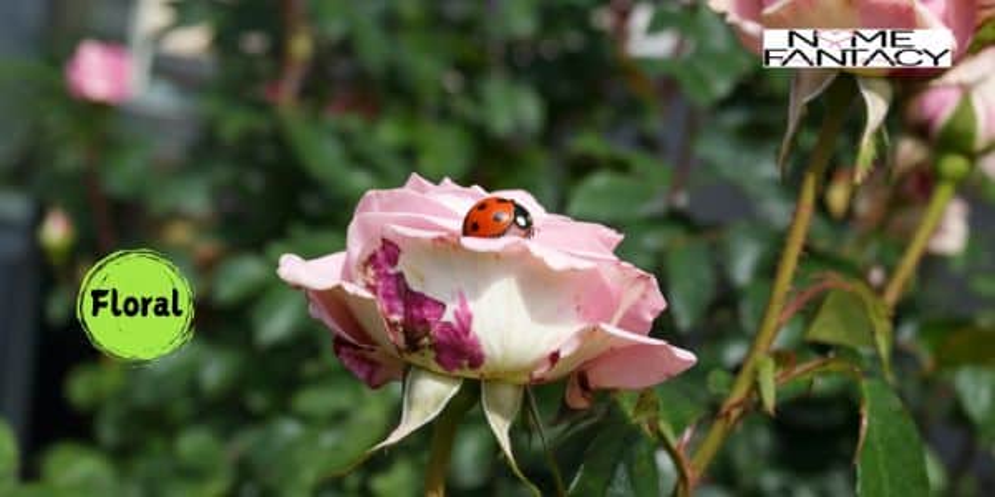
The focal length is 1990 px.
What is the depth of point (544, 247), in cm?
21.5
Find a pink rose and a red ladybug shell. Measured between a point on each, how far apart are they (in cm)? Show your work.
Pink rose: pixel (485, 295), depth ~ 21.8 cm
Red ladybug shell: pixel (496, 219), depth ~ 21.2 cm
Gap across the image ~ 0.8 cm
Depth gap = 21.8 - 21.2 = 0.6 cm
Straight-line distance = sqrt(gap across the image**2 + depth gap**2) = sqrt(0.8**2 + 0.6**2) = 1.0 cm
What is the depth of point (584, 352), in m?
0.22
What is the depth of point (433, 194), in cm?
22.1
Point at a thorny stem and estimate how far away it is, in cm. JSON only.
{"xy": [778, 285], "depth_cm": 25.6}
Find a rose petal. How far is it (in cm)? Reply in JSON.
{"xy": [612, 358], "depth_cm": 22.2}
